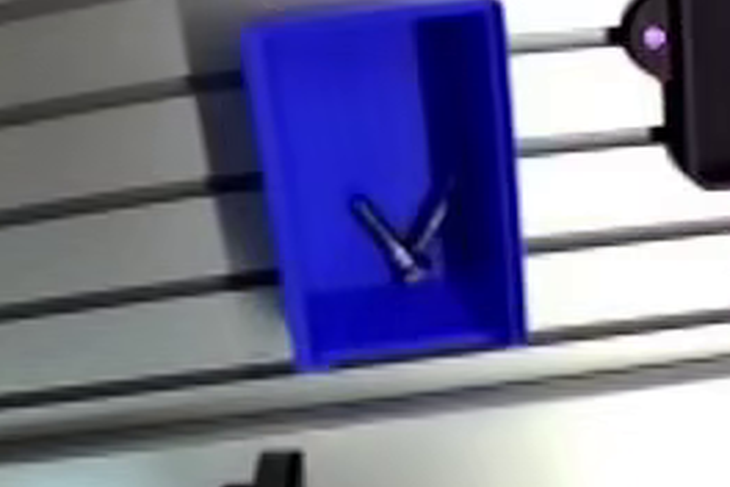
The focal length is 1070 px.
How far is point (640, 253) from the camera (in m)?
0.518
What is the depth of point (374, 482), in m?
0.556
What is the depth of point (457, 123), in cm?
47.4
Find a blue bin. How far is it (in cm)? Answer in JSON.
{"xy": [382, 114], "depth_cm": 48.1}
